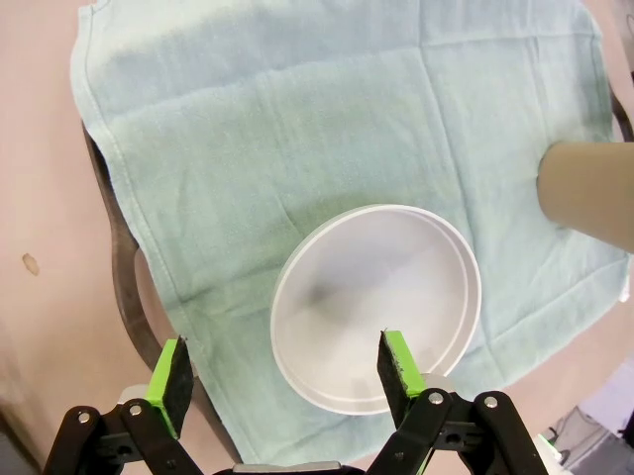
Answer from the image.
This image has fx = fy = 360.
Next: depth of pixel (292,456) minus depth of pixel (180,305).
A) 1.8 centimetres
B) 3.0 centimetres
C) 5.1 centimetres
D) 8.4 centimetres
B)

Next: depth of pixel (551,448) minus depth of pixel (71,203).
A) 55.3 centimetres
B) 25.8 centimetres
B)

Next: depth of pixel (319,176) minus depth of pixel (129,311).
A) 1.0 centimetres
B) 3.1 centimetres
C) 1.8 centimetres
B)

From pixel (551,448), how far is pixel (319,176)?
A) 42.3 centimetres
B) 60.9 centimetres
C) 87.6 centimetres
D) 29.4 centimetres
B)

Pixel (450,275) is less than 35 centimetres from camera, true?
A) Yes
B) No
A)

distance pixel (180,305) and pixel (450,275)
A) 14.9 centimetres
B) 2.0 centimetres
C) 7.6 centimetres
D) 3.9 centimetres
A)

